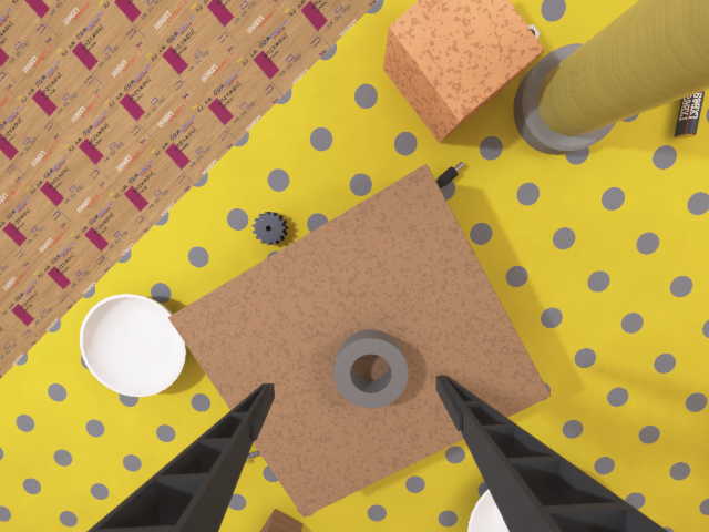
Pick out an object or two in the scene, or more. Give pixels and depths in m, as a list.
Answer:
- plug [449, 175]: 0.293 m
- battery [689, 115]: 0.278 m
- box [340, 294]: 0.248 m
- gear [266, 225]: 0.302 m
- bowl [132, 345]: 0.335 m

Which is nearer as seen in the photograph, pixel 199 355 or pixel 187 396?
pixel 199 355

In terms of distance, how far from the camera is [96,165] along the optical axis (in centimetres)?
99.9

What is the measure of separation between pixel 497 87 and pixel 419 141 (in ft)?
0.275

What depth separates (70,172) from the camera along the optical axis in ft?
3.294

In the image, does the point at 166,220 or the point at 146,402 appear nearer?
the point at 166,220

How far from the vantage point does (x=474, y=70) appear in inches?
8.99

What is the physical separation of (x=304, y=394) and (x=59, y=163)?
49.57 inches

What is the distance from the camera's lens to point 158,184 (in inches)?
39.42

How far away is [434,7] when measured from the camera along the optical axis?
0.732 feet

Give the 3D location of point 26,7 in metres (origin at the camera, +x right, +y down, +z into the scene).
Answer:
(-1.000, -0.787, 0.937)

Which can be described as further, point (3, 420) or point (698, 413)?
point (3, 420)

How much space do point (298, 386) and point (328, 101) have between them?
0.867ft

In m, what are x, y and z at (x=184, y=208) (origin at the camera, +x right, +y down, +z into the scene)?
(-0.175, -0.059, 0.316)

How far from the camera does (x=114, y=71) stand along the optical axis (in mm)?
956

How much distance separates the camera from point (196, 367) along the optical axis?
1.118 feet

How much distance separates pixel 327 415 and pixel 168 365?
0.631ft

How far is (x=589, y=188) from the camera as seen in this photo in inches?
11.88
